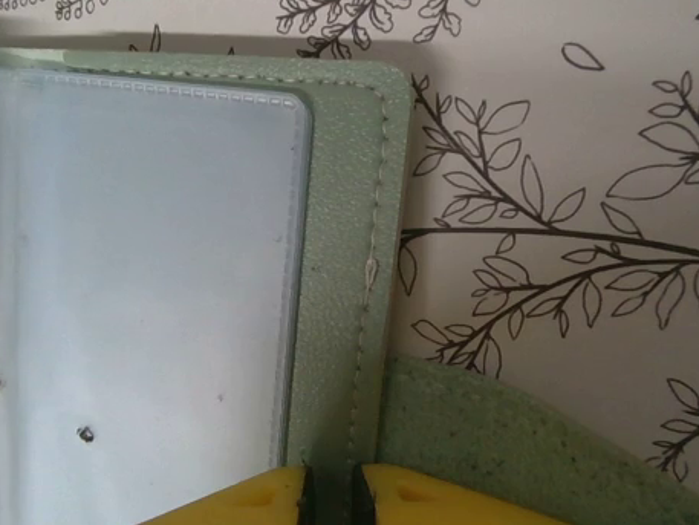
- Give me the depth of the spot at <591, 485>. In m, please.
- 0.081 metres
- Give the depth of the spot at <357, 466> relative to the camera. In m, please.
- 0.088 metres
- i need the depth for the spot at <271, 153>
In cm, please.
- 8.7 centimetres
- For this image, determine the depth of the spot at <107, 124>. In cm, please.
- 9.5 centimetres
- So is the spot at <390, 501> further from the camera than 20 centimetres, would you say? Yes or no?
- no
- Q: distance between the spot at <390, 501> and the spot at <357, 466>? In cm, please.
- 1.2 centimetres
